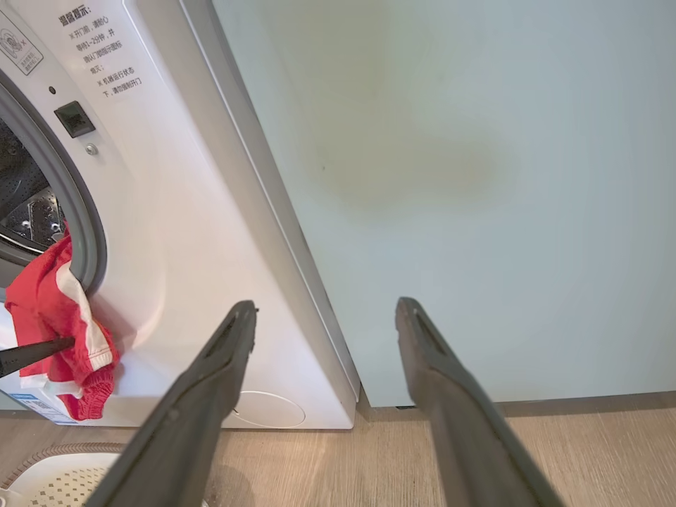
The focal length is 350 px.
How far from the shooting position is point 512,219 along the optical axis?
0.806 feet

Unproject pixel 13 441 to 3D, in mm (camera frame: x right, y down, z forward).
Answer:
(-682, 396, 659)

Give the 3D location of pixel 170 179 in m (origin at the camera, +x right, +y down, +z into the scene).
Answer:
(-0.120, -0.053, 0.241)

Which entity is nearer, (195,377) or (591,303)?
(195,377)

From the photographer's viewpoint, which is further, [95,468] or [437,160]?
[95,468]

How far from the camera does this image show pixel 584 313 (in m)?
0.30

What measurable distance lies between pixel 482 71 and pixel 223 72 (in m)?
0.15

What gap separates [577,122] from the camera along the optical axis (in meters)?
0.20

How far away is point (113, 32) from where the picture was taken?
182 millimetres

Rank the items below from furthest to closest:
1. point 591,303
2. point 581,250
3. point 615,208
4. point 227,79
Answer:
point 591,303, point 581,250, point 615,208, point 227,79

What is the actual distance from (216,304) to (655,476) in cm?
52.1

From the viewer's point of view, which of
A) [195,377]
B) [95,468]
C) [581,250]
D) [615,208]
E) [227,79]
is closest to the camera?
[195,377]

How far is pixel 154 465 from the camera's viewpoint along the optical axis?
0.177 ft

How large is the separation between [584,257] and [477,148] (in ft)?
0.43

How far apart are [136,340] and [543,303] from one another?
42.6 cm

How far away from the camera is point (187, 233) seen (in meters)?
0.27

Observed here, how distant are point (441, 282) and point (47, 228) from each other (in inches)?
26.03

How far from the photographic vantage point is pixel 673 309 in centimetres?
29.1

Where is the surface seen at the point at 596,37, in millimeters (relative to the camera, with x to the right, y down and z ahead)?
(133, -111, 174)

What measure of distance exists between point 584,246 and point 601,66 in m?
0.13

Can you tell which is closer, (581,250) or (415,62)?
(415,62)

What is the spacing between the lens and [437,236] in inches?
10.22

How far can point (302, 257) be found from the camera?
0.974 ft
